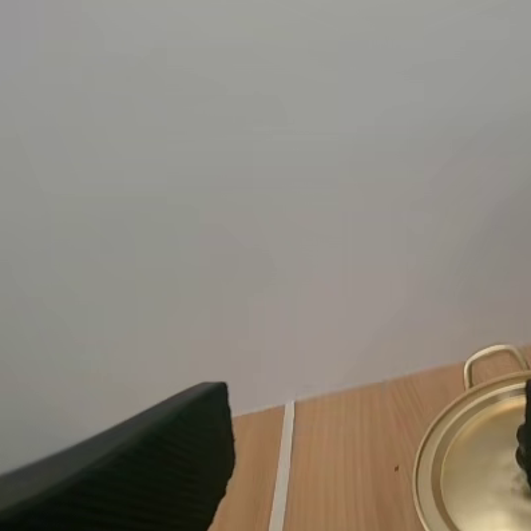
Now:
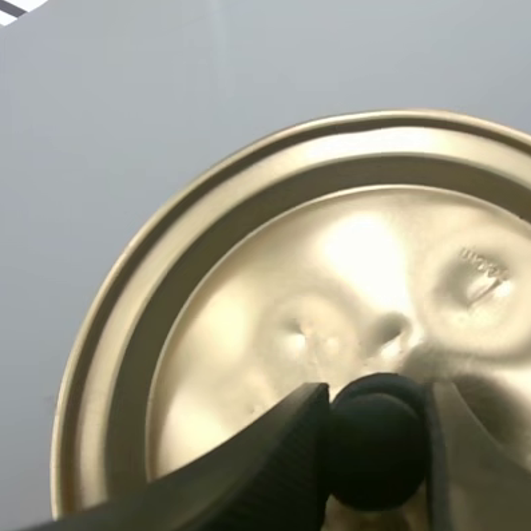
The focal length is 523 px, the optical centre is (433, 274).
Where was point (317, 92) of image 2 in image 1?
out of view
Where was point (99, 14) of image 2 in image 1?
out of view
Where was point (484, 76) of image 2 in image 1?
out of view
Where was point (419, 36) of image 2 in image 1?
out of view
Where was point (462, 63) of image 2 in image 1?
out of view
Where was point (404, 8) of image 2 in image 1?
out of view
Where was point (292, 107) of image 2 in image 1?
out of view
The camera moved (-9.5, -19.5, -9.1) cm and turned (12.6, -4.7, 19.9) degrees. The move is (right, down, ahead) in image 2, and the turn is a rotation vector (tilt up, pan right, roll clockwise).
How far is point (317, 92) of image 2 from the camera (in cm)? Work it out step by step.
In image 1: out of view, so can't triangulate
Estimated depth: about 40.6 cm
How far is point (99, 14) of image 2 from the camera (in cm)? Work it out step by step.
In image 1: out of view, so can't triangulate
Estimated depth: about 36.7 cm
